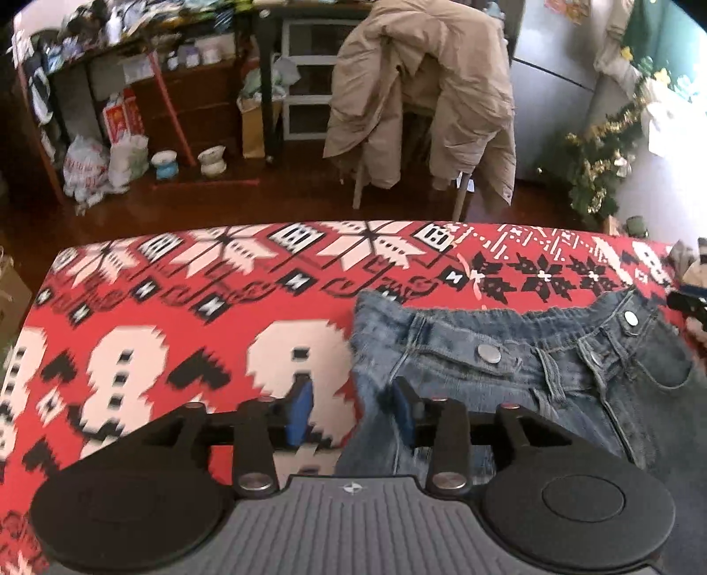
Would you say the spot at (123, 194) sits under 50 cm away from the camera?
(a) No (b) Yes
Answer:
a
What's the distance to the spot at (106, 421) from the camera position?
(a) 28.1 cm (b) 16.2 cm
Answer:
b
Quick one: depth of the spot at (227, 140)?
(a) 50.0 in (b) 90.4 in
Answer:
a
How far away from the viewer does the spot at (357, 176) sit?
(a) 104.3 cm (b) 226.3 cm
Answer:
a
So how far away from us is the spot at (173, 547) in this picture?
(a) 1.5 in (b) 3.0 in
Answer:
a
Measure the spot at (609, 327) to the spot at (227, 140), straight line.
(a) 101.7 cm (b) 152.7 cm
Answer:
b
